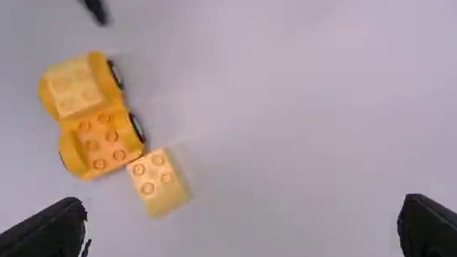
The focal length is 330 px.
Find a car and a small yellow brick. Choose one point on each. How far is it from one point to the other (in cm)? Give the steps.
Car: pixel (97, 131), depth ≈ 25.9 cm
Small yellow brick: pixel (158, 182), depth ≈ 25.6 cm
Difference across the image ≈ 6.2 cm
Depth difference = 25.9 − 25.6 = 0.3 cm
Straight-line distance = √(difference across the image² + depth difference²) = √(6.2² + 0.3²) = 6.2 cm
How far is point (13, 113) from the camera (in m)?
0.28
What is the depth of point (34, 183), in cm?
26.7
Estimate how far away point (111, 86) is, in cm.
26.5
